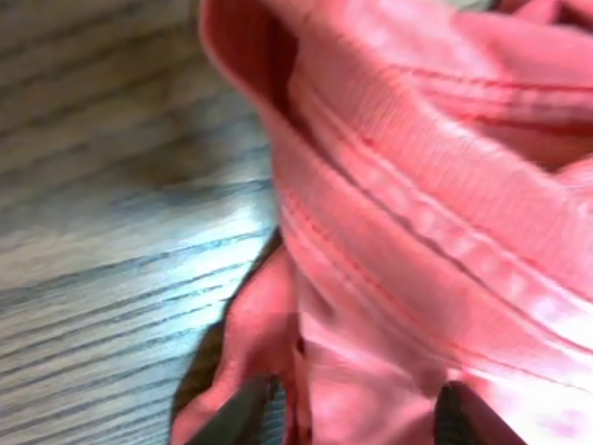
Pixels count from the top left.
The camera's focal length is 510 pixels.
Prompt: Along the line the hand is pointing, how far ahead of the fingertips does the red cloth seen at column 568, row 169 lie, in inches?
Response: 1.2 in

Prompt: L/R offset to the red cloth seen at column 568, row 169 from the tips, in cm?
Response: 4.5 cm to the right

